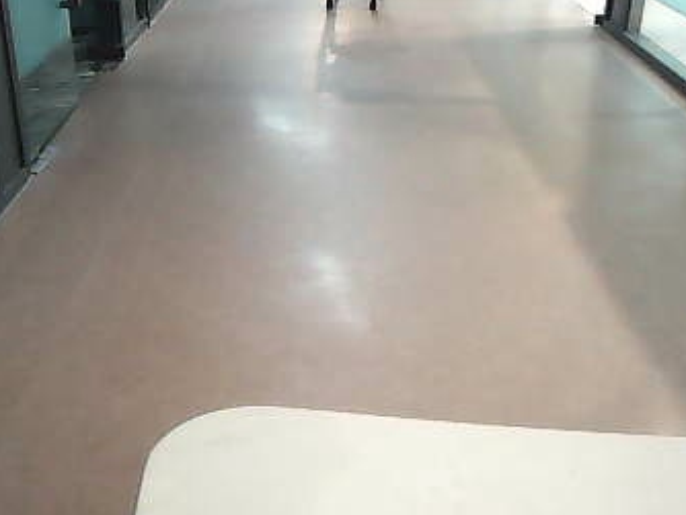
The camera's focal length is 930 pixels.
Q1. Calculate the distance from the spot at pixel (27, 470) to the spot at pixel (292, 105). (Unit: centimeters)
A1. Just about 183.1 cm.

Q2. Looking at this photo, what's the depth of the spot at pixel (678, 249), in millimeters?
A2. The depth is 2159 mm.

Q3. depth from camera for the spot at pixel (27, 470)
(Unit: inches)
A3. About 54.6 in.

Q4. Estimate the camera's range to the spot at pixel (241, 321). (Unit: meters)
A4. I'd estimate 1.809 m.

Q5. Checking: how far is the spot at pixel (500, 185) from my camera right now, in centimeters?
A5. Roughly 246.0 cm.

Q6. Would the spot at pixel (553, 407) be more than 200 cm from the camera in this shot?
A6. nope

